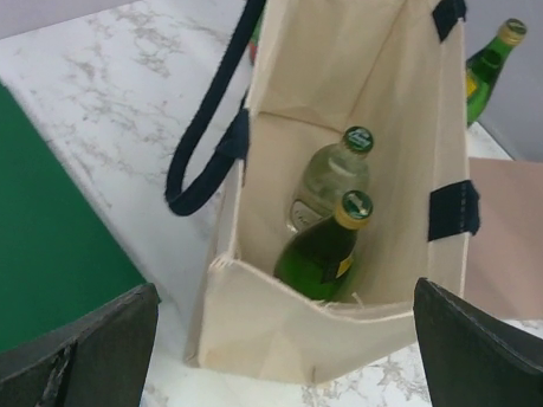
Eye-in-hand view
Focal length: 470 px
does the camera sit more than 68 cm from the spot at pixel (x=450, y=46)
no
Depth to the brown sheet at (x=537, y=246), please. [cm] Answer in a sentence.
The brown sheet at (x=537, y=246) appears at a camera distance of 58.5 cm.
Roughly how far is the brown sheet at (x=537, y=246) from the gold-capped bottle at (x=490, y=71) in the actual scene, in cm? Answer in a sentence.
Measured point to point, the brown sheet at (x=537, y=246) and the gold-capped bottle at (x=490, y=71) are 23.2 cm apart.
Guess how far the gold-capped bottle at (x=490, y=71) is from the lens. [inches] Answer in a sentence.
The z-distance from the camera to the gold-capped bottle at (x=490, y=71) is 21.6 in.
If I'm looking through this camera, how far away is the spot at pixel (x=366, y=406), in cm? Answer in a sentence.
The spot at pixel (x=366, y=406) appears at a camera distance of 45.7 cm.
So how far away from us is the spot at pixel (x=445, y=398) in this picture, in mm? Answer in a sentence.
In this image, the depth of the spot at pixel (x=445, y=398) is roughly 114 mm.
